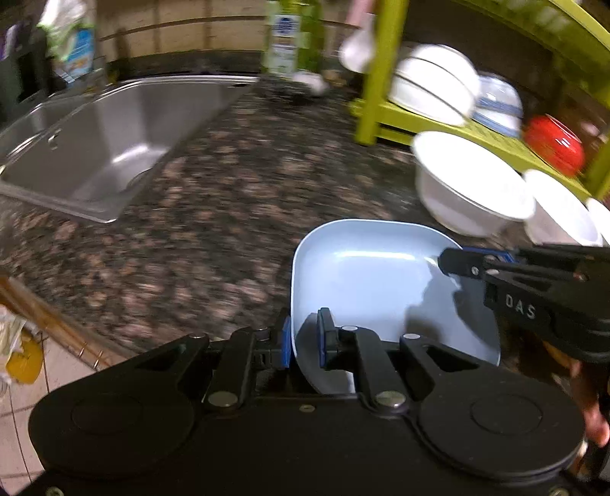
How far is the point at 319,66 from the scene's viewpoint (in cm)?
47.8

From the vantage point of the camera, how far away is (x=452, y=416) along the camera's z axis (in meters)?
0.049

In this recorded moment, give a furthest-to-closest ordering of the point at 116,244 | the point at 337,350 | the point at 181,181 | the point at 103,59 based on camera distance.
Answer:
1. the point at 103,59
2. the point at 181,181
3. the point at 116,244
4. the point at 337,350

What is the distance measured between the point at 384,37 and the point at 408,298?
0.255 metres

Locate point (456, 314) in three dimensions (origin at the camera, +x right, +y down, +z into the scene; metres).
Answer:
(0.103, 0.046, 0.176)

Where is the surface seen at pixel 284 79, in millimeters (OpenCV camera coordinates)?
(-37, -274, 403)

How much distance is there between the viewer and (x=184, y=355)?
3.06 inches

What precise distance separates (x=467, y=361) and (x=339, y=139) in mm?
318

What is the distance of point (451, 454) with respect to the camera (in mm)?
38

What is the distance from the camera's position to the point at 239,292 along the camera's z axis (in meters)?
0.182

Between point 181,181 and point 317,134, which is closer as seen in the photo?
point 181,181

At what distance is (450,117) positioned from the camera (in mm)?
288

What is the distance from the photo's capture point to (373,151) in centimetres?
32.8

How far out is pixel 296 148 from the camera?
1.018ft

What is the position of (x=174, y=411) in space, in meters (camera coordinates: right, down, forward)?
(-0.030, 0.036, 0.051)

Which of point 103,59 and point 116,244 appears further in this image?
point 103,59

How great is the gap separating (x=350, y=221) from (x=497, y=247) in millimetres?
167

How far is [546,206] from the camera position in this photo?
0.265 metres

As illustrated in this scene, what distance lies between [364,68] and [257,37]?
29.8cm

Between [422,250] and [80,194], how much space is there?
26.61 inches

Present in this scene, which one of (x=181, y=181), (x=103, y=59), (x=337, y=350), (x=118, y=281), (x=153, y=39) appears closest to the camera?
(x=337, y=350)

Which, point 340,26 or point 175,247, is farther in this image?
point 340,26

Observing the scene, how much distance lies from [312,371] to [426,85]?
320 mm
